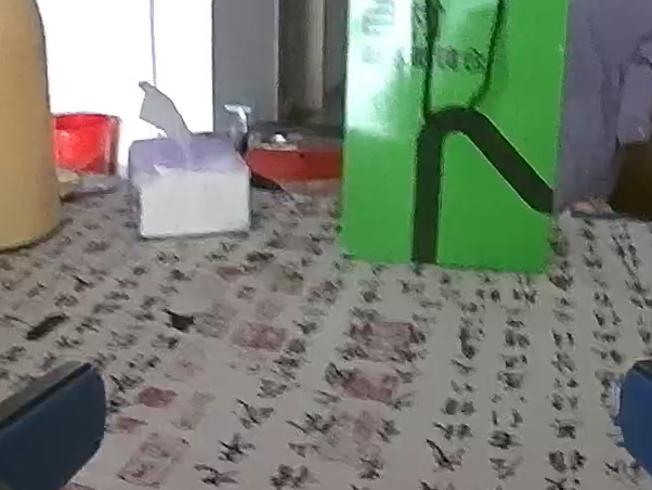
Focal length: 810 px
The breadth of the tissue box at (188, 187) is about 4.2 in.
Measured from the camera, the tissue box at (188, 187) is 29.2 in away.
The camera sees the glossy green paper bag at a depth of 25.8 in.
